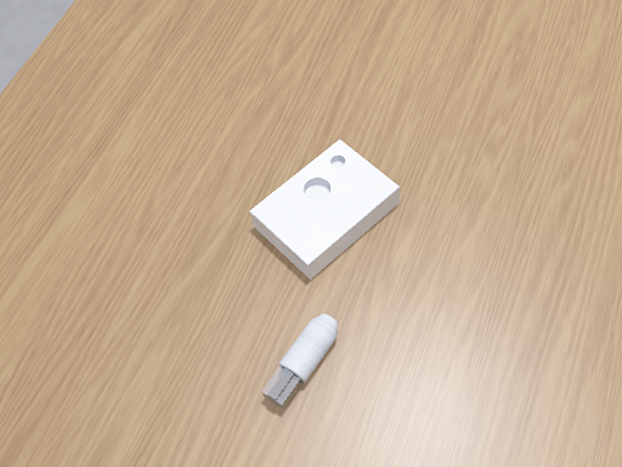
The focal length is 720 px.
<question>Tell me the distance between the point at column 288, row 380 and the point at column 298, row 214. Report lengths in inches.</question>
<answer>3.4</answer>
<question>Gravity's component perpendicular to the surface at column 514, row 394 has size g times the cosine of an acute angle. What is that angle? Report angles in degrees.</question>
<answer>0</answer>
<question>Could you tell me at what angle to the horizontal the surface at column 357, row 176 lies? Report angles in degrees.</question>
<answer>0</answer>
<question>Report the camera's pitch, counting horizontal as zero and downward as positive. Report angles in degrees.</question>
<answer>59</answer>
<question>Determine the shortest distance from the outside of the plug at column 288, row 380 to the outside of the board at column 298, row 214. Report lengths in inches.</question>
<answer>0.9</answer>
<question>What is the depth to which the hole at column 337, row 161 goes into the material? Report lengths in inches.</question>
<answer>0.2</answer>
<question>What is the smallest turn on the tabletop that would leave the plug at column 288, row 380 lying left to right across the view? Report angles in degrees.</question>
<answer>55</answer>
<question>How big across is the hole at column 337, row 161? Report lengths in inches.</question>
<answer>0.3</answer>
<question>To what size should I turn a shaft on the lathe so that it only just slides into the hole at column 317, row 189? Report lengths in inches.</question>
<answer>0.6</answer>
